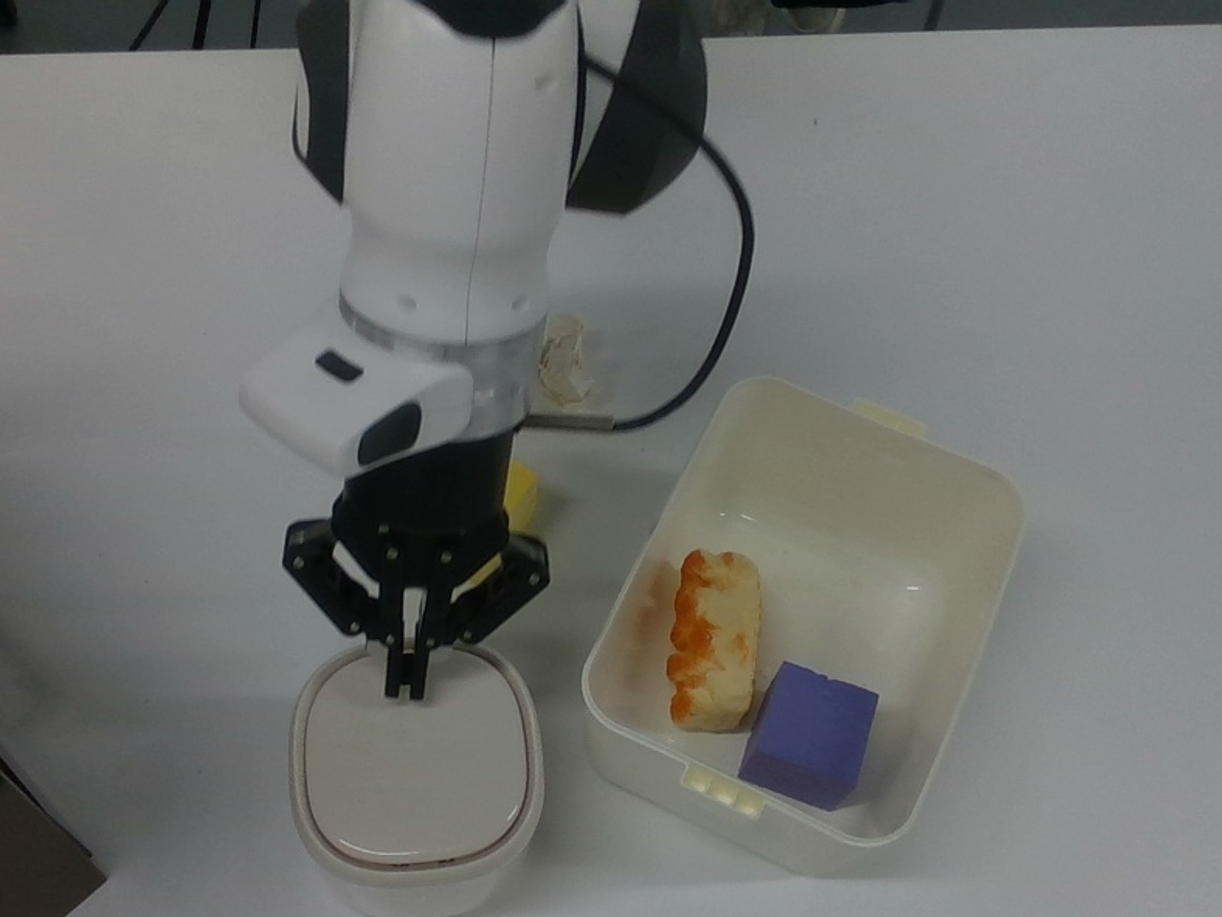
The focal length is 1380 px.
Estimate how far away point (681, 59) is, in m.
0.587
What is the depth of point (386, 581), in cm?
65.6
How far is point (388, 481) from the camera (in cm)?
59.9
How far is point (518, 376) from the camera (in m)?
0.572
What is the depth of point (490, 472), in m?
0.609
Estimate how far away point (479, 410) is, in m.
0.568
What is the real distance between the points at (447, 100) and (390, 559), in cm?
22.9
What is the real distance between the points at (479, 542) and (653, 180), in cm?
18.1
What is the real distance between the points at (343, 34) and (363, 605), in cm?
26.9
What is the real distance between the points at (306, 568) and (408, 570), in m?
0.048
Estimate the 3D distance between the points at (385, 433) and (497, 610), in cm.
15.9
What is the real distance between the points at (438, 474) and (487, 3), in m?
0.193
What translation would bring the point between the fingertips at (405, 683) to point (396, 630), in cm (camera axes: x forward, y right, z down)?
-4.0, -0.2, -3.0
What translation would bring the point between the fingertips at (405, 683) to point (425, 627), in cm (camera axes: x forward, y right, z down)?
-4.1, 1.3, -3.1
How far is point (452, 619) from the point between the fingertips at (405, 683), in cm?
5.6
